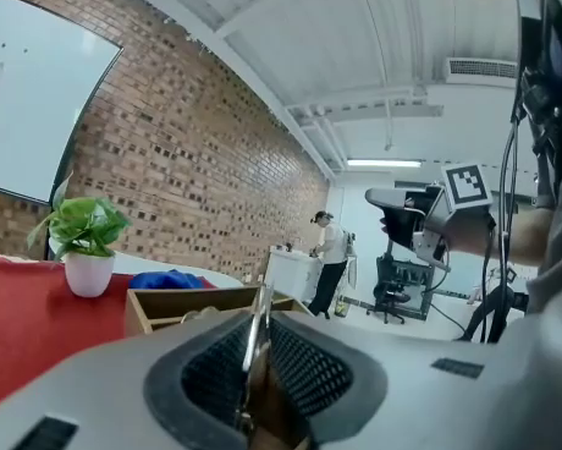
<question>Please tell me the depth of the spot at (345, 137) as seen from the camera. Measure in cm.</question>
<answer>approx. 405 centimeters</answer>
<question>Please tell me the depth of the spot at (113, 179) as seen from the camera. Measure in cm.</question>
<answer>approx. 112 centimeters</answer>
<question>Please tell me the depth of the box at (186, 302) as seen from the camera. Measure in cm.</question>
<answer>approx. 20 centimeters</answer>
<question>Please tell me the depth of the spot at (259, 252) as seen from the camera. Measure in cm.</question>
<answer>approx. 299 centimeters</answer>
